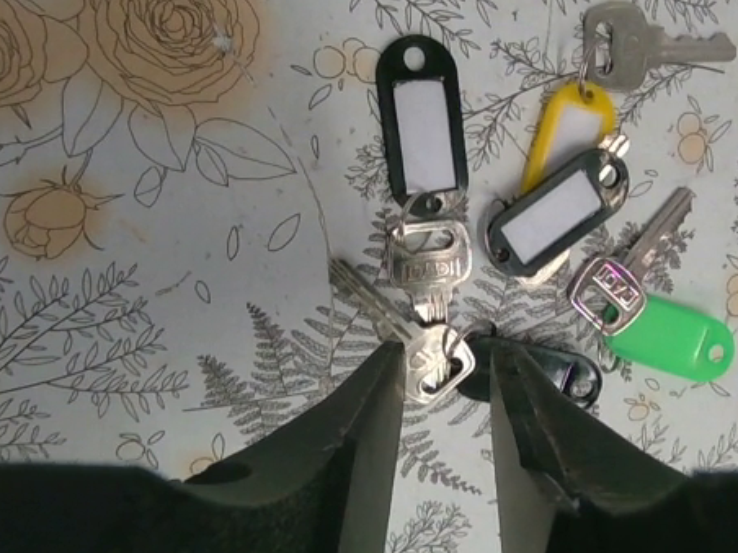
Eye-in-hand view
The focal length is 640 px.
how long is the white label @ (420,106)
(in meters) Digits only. 0.030
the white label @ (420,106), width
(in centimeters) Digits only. 1.3
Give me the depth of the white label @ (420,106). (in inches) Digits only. 6.7
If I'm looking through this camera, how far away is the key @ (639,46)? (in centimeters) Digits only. 18.7
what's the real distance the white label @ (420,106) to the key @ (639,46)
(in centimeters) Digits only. 6.9
